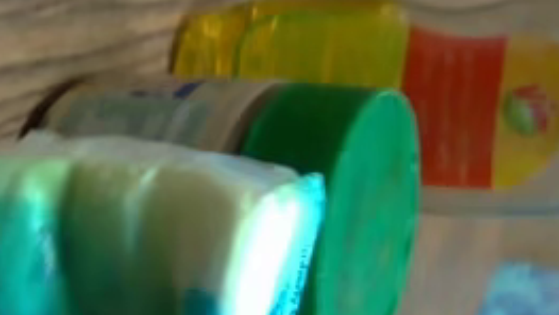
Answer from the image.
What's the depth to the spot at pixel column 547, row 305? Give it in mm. 949
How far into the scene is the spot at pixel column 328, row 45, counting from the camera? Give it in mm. 206
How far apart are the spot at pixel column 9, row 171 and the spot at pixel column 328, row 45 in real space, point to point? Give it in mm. 132
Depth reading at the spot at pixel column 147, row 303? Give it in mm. 87
